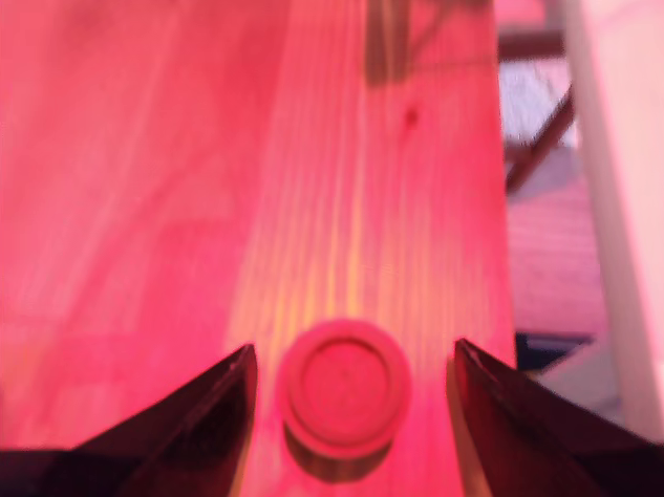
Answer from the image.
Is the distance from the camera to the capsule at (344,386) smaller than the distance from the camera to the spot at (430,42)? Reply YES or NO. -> YES
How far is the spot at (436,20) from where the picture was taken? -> That's 20.0 cm.
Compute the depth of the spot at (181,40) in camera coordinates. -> The camera is 18.9 cm from the spot at (181,40).
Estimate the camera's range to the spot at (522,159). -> I'd say 100.2 cm.
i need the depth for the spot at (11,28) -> Looks like 18.9 cm.
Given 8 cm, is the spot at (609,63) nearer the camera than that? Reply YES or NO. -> NO
